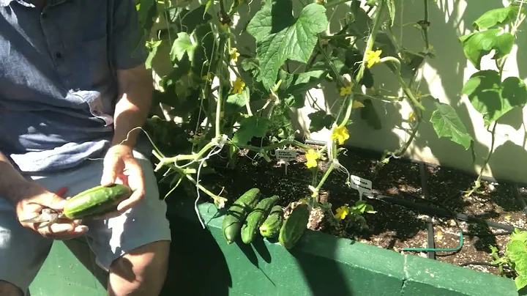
the held cucumber near (96, 201) longest visible dimension (m): 0.17
the held cucumber near (96, 201)_width (m): 0.06
more remote of the held cucumber near (96, 201) and the vine stem near (485, 163): vine stem
the black irrigation tubing near (430, 217) camera depth (m): 2.06
